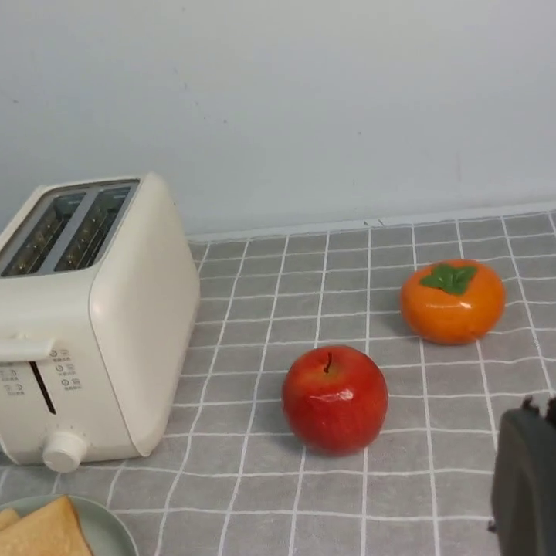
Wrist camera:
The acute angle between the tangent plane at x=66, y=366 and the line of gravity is 6°.
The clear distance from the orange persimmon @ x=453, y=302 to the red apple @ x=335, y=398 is 10 cm.
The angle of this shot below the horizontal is 32°.
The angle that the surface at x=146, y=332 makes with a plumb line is 1°.
